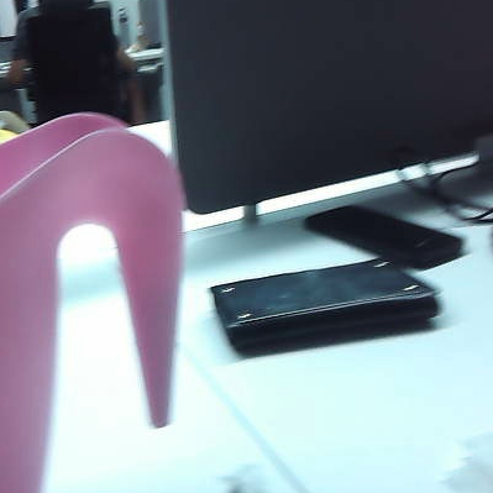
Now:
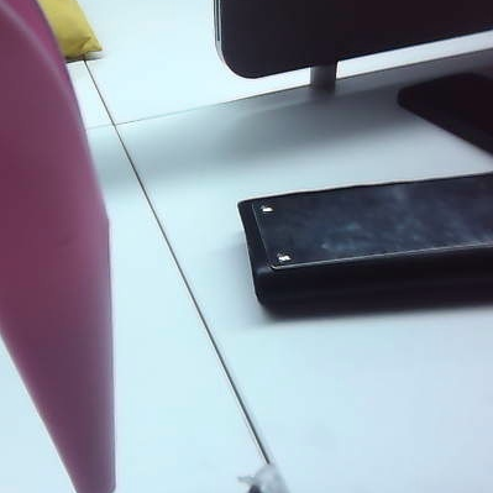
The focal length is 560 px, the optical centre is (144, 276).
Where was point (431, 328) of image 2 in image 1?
[344, 352]
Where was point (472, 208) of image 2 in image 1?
[358, 280]
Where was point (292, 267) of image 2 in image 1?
[251, 320]
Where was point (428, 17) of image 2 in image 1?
[316, 170]
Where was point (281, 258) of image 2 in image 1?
[243, 316]
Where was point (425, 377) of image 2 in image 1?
[344, 378]
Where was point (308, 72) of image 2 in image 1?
[241, 209]
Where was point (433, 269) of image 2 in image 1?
[339, 316]
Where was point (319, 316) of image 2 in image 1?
[273, 353]
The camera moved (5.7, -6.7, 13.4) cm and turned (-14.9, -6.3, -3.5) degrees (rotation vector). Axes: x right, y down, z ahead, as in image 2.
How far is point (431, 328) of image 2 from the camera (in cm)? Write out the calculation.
Match in image 1: (344, 352)
Lens distortion: small
Corrected for the turn = (344, 352) rotated by (14.9, 6.3, 3.5) degrees = (415, 220)
Disparity in y = 220 - 328 = -108 px
Pixels from centre = 220 - 276 = -56 px
Depth = (focal length * move down - pixels from centre * move ahead) / disparity = (560 * (-6.7) - (-56) * 13.4) / (-108) = (-3752 - (-750.4)) / (-108) = -3001.6 / (-108) = 27.8 cm
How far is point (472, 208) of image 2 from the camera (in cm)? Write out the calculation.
Match in image 1: (358, 280)
Lens distortion: small
Corrected for the turn = (358, 280) rotated by (14.9, 6.3, 3.5) degrees = (444, 144)
Disparity in y = 144 - 208 = -64 px
Pixels from centre = 144 - 276 = -132 px
Depth = (focal length * move down - pixels from centre * move ahead) / disparity = (560 * (-6.7) - (-132) * 13.4) / (-64) = (-3752 - (-1768.8)) / (-64) = -1983.2 / (-64) = 31.0 cm
